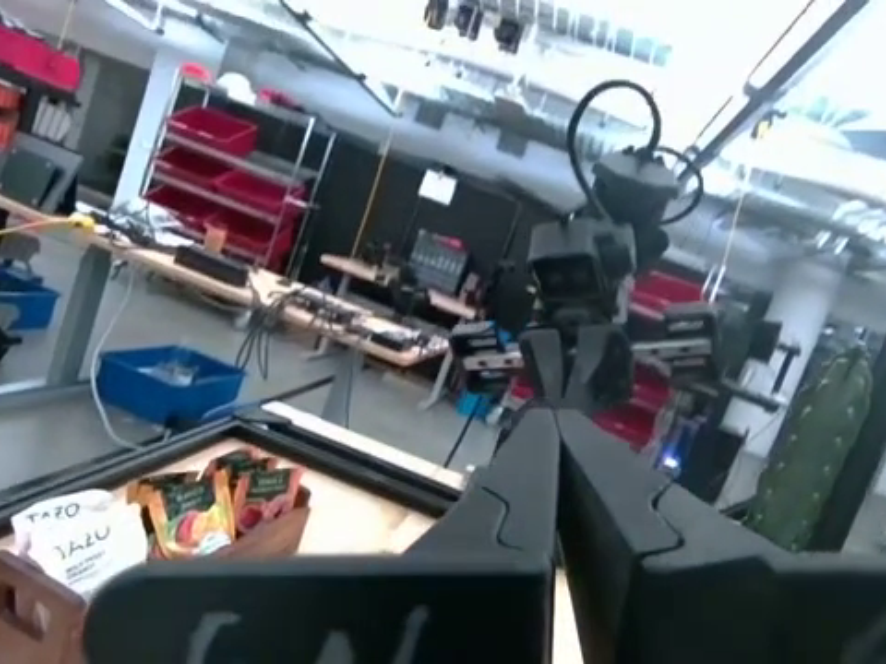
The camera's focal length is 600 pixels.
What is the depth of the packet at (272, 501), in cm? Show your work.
Physical span ≈ 5.4 cm
Edge pixels: (235, 501), (294, 501)
Span in pixels = 294 - 235 = 59 px
Distance from the camera = focal length × physical span / span in pixels = 600 × 5.4 / 59 = 54.9 cm
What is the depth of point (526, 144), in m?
5.127
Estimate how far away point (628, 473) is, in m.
0.078
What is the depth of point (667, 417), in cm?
416.7
